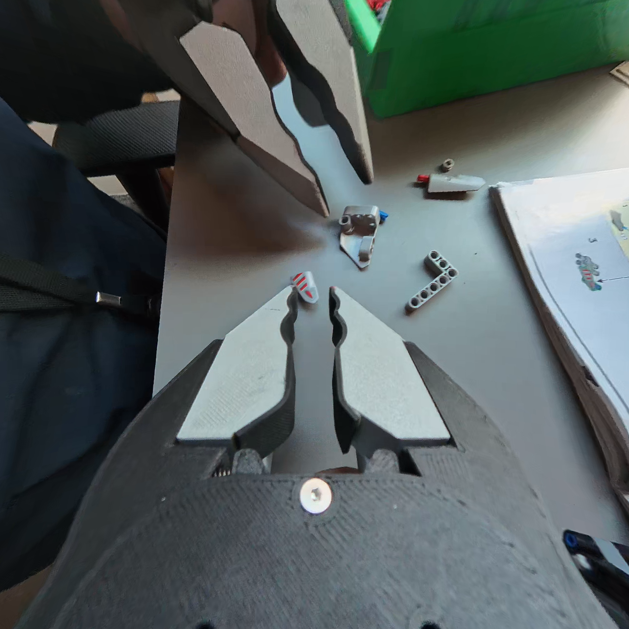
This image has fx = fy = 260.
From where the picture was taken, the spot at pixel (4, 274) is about 144 mm away.
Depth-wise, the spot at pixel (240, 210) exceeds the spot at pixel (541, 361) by 33 mm.
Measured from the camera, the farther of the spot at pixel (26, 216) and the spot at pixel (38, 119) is the spot at pixel (38, 119).
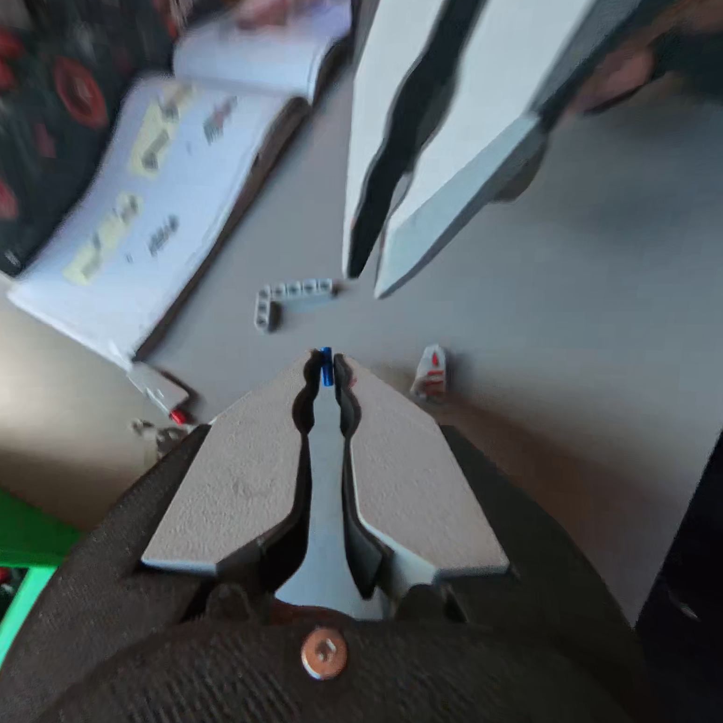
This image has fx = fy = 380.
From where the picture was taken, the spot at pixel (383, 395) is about 107 mm away.
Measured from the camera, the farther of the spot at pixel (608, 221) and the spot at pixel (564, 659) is the spot at pixel (608, 221).
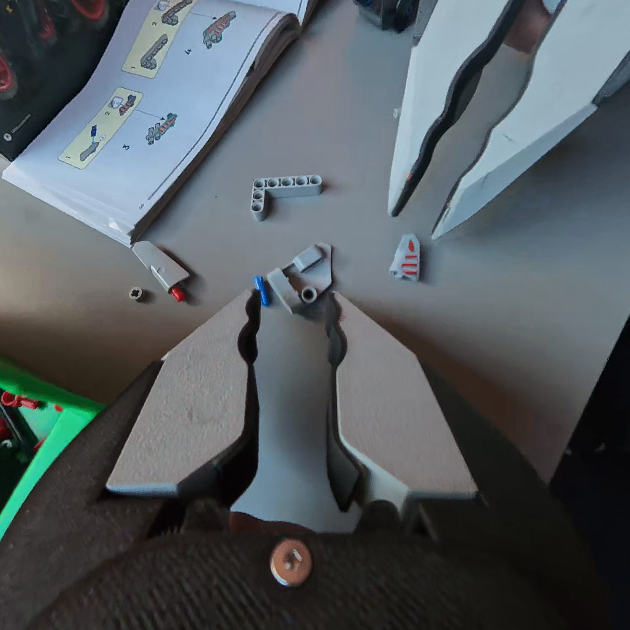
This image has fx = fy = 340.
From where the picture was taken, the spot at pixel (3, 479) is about 129 mm away.
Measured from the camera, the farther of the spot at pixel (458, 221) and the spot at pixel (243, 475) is the spot at pixel (458, 221).
